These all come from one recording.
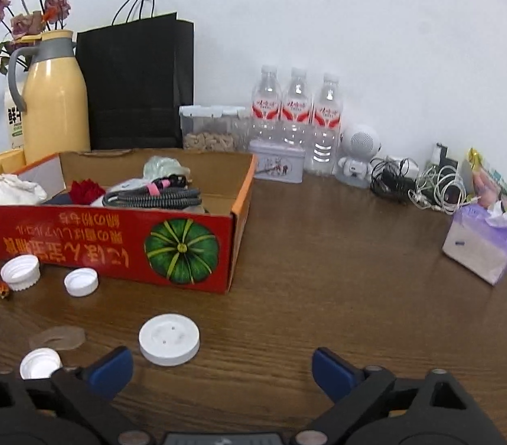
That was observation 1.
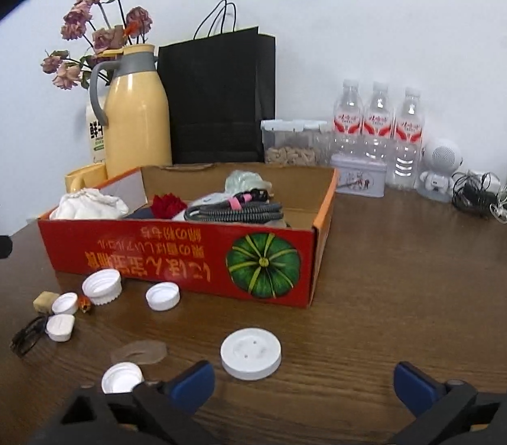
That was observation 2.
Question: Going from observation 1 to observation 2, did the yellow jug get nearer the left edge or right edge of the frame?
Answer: right edge

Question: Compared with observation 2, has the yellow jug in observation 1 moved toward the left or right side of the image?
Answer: left

